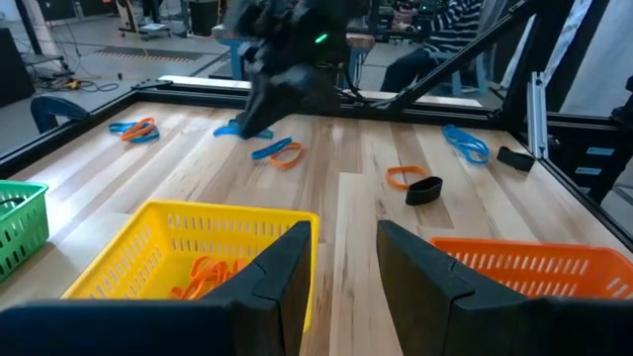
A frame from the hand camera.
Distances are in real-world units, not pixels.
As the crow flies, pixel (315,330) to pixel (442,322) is 0.203 m.
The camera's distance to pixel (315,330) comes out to 0.245 m.
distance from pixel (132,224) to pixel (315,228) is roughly 0.145 m
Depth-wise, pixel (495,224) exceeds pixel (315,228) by 0.105 m.
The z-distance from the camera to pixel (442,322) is 0.063 m.
